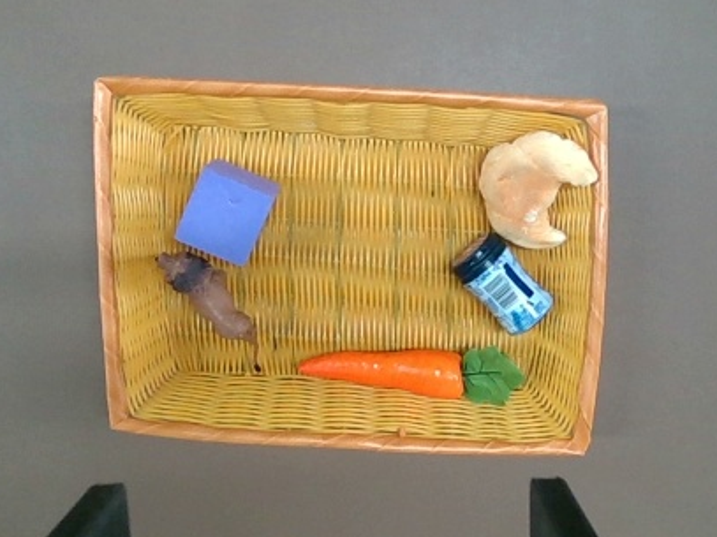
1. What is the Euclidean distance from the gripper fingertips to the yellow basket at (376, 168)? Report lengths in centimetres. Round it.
43 cm.
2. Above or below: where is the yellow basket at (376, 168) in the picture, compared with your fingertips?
Above.
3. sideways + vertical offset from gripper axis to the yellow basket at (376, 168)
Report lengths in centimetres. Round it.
Right 1 cm and up 7 cm.
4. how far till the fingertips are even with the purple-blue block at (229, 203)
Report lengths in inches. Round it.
14 in.
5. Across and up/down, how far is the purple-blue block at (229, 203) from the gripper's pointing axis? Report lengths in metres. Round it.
Left 0.10 m and up 0.05 m.
